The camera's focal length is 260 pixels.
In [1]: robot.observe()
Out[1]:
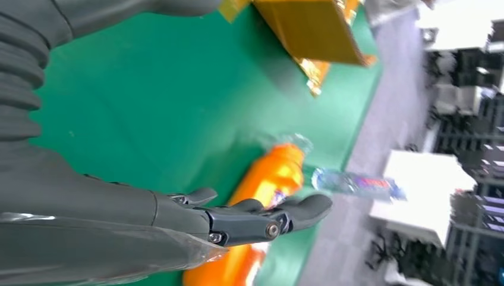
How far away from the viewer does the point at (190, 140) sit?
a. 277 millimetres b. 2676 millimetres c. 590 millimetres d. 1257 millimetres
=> a.
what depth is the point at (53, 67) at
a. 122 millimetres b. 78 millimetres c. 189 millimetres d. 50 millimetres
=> c.
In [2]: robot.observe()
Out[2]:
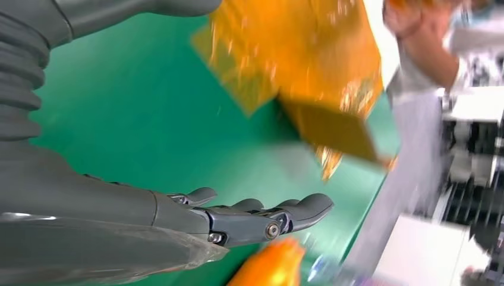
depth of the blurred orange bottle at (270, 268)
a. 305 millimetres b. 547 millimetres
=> a.
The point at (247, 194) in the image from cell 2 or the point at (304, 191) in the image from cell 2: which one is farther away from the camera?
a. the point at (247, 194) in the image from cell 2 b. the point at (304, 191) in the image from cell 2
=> b.
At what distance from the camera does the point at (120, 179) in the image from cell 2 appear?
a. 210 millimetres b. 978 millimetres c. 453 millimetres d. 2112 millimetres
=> a.
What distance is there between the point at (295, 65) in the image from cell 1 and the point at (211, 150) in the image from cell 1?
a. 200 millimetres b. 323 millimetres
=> a.
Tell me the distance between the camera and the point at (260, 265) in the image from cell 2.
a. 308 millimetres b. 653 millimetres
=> a.
